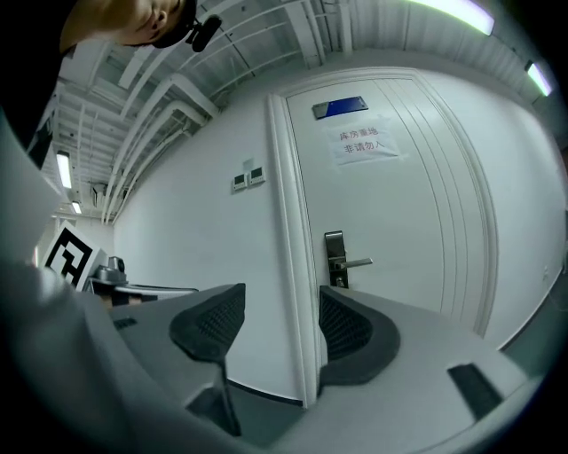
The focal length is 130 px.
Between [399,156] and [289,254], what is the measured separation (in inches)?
25.30

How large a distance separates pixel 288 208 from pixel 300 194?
82mm

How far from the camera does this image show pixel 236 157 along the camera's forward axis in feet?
2.396

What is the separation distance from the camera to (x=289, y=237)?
1.809 feet

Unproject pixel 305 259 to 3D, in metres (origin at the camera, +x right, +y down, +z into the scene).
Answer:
(0.086, 0.143, 0.536)

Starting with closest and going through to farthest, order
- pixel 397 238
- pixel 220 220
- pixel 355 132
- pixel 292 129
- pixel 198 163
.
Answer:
pixel 397 238
pixel 355 132
pixel 292 129
pixel 220 220
pixel 198 163

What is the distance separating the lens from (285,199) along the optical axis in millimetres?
573

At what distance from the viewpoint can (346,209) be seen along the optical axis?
1.663ft

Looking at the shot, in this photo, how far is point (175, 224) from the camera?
911mm

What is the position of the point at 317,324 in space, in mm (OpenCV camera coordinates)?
(142, 442, 498)

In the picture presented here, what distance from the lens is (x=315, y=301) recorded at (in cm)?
51.2

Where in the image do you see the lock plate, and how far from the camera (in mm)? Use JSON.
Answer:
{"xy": [334, 245], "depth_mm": 503}

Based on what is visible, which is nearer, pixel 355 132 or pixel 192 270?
pixel 355 132

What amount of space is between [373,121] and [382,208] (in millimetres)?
435

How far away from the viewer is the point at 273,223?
0.605 meters

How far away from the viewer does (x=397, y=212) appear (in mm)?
435

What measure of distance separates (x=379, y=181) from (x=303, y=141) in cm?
39.9

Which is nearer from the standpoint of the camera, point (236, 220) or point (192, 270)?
point (236, 220)
